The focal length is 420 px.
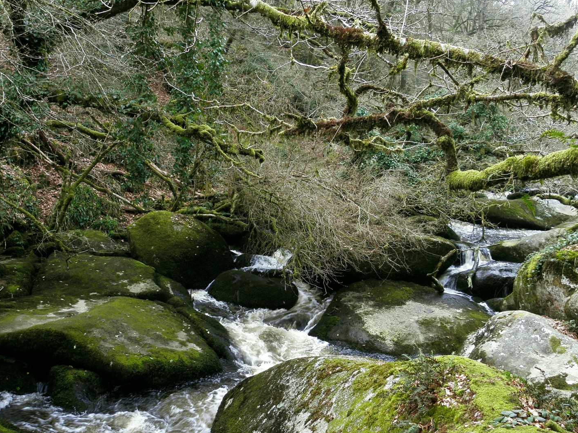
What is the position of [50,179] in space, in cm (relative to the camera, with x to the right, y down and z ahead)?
(-658, -102, 1152)

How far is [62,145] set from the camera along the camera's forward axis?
1081 centimetres

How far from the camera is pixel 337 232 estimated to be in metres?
9.22

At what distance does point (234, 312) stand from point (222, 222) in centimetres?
344

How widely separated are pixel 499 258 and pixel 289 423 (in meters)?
9.86

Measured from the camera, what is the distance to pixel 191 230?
1037 cm

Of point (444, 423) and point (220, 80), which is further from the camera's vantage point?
point (220, 80)

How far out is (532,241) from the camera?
459 inches

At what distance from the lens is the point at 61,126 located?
33.3ft

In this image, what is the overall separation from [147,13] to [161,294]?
5527 millimetres

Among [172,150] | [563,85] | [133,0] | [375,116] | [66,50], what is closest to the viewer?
[563,85]

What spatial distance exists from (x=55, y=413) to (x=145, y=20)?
7075 millimetres

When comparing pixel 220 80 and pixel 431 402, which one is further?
pixel 220 80

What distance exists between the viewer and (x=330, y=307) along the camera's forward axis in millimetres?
9664

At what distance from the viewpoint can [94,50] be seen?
7.41m

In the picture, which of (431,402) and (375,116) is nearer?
(431,402)

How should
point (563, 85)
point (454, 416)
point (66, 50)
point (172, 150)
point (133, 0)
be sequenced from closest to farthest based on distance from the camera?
point (454, 416) < point (563, 85) < point (66, 50) < point (133, 0) < point (172, 150)

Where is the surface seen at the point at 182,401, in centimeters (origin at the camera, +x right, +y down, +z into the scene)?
(-152, 264, 592)

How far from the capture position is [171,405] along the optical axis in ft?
19.2

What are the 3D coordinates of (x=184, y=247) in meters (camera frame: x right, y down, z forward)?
(-2.49, 0.75, 10.02)

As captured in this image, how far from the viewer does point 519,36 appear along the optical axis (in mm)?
14047

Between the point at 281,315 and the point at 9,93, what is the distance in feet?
22.0

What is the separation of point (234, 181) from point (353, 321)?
5.03 m
